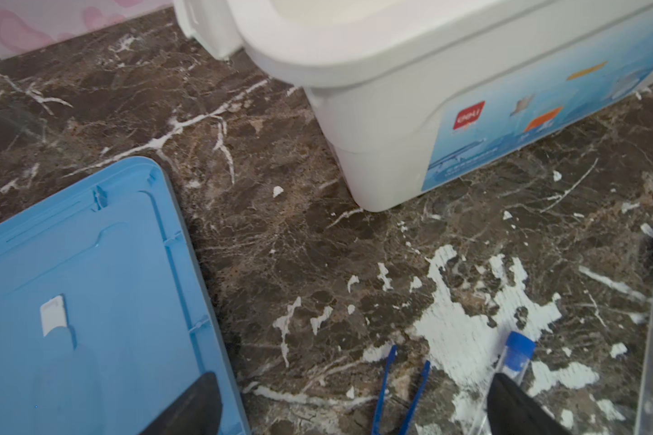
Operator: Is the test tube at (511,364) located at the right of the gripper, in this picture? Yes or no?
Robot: yes
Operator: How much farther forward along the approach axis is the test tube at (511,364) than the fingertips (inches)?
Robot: 2.7 inches ahead.
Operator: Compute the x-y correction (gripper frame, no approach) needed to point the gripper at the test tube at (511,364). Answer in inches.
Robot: The gripper should go 4.0 inches right and 3.0 inches down.
